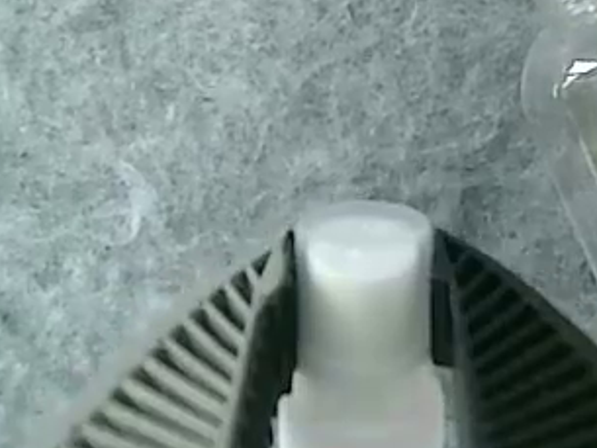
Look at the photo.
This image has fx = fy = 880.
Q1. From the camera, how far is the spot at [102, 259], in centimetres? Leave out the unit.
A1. 21.4

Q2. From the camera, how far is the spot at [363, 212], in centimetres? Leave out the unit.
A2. 13.7

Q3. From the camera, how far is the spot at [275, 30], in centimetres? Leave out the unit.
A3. 21.8

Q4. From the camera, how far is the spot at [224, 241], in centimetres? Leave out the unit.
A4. 21.1

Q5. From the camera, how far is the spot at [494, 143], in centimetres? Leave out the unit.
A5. 20.5

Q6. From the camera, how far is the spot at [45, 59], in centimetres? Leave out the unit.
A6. 22.5

